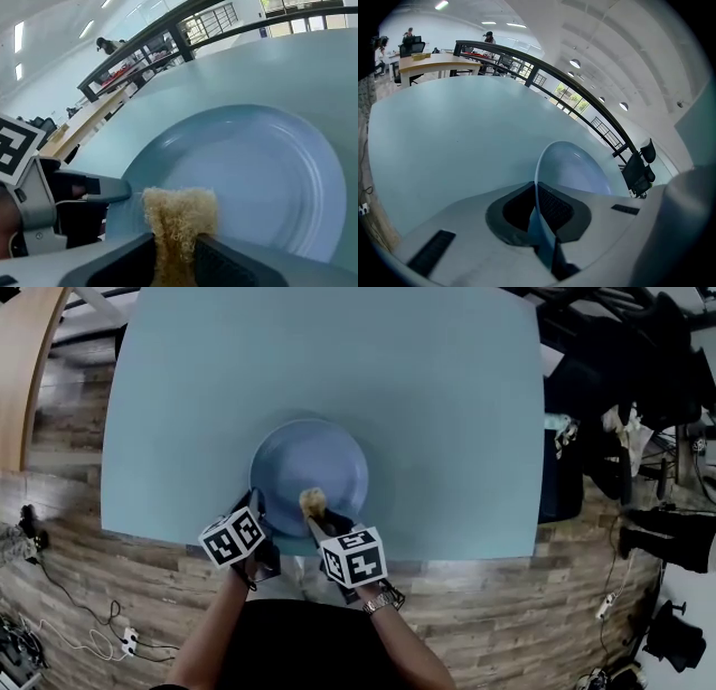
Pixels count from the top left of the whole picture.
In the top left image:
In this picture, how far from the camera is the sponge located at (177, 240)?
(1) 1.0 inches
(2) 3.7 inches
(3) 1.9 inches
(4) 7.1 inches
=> 2
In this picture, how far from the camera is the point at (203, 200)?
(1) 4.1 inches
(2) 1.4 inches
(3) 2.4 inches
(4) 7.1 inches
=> 1
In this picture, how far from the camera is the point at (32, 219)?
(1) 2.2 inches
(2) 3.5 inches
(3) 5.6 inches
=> 2
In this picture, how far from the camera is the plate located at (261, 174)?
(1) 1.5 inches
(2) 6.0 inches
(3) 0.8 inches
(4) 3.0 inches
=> 2
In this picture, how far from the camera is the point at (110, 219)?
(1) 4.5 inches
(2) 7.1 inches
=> 2
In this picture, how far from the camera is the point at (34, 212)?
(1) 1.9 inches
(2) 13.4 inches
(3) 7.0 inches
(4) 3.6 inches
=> 4
